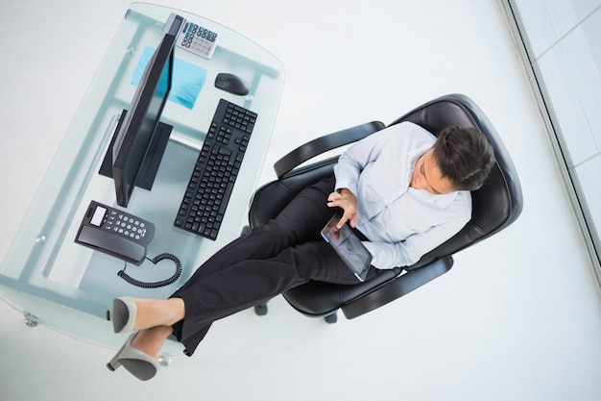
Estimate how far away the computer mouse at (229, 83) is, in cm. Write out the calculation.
Edge pixels: (215, 78), (249, 90)
Physical size parallel to the image plane: about 13.9 cm
Size in the image = sqrt((249 - 215)^2 + (90 - 78)^2) = 36 px
Focal length: about 440 px
Depth = focal length * physical size / size in the image = 440 * 13.9 / 36 = 169.9 cm
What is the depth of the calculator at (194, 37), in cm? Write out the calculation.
Edge pixels: (179, 32), (215, 48)
Physical size parallel to the image plane: about 15.7 cm
Size in the image = sqrt((215 - 179)^2 + (48 - 32)^2) = 39 px
Depth = focal length * physical size / size in the image = 440 * 15.7 / 39 = 177.1 cm
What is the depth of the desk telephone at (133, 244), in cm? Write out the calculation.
Edge pixels: (80, 224), (181, 274)
Physical size parallel to the image plane: about 35.5 cm
Size in the image = sqrt((181 - 80)^2 + (274 - 224)^2) = 113 px
Depth = focal length * physical size / size in the image = 440 * 35.5 / 113 = 138.2 cm
